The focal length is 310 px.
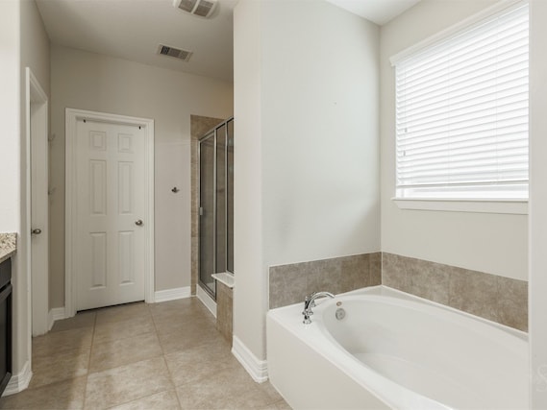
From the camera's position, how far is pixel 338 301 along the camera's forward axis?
2.03 m

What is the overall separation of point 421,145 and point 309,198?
915 mm

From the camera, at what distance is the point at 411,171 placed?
2288 millimetres

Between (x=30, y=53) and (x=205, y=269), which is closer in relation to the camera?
(x=30, y=53)

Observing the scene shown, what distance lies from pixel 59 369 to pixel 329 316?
1.82m

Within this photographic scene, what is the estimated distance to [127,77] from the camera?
3268mm

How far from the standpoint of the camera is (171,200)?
347 cm

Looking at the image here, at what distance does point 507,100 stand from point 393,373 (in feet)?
5.63

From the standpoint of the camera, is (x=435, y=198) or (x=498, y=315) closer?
(x=498, y=315)

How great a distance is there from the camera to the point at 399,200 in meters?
2.35

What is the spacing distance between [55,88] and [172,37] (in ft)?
4.04

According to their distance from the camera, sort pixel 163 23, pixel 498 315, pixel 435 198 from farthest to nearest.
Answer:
pixel 163 23
pixel 435 198
pixel 498 315

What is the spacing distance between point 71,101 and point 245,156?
6.82 ft

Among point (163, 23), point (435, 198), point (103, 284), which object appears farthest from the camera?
point (103, 284)

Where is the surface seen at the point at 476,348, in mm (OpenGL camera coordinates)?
(1078, -761, -1639)

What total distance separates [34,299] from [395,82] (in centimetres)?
336

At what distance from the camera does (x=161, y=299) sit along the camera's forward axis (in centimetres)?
340

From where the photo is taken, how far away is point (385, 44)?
245 centimetres

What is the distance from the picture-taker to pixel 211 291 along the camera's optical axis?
10.4ft

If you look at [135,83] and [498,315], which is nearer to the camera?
[498,315]

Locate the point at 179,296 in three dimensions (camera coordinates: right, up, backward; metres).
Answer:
(-1.06, -1.03, -3.51)

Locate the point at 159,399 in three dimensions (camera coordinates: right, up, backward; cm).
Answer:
(-65, -110, -175)

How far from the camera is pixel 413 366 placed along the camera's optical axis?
1857 mm
